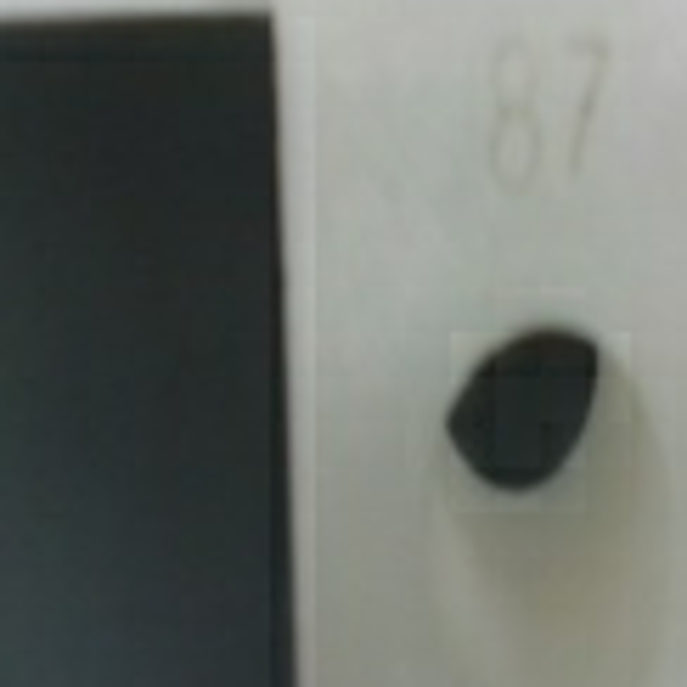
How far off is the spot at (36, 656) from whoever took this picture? 22.4 cm
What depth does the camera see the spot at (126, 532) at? 21.8 cm
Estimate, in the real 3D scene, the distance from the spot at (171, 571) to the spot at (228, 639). 1.6 cm
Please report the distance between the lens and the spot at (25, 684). 22.5 cm
